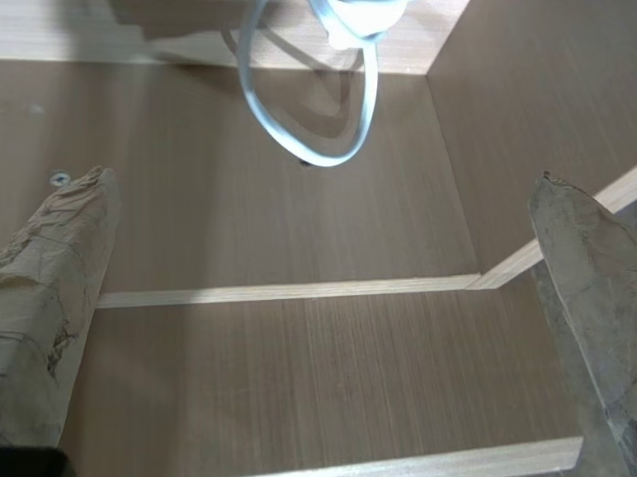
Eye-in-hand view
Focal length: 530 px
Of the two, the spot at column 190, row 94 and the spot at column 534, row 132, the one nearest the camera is the spot at column 534, row 132.
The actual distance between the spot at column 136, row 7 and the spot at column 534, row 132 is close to 0.17 metres.
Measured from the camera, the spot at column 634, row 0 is 0.16 metres away.
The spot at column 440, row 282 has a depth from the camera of 0.25 metres.
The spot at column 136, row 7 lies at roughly 0.22 metres from the camera.
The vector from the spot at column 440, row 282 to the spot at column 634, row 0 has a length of 0.13 metres.
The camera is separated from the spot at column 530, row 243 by 0.22 metres.
